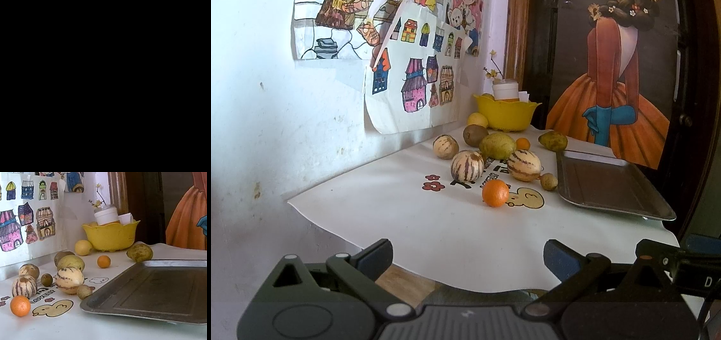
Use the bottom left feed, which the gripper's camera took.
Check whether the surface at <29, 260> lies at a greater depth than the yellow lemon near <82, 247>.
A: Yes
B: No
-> B
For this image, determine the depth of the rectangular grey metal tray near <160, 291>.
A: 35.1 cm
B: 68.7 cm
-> A
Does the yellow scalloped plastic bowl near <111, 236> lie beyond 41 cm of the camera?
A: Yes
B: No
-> A
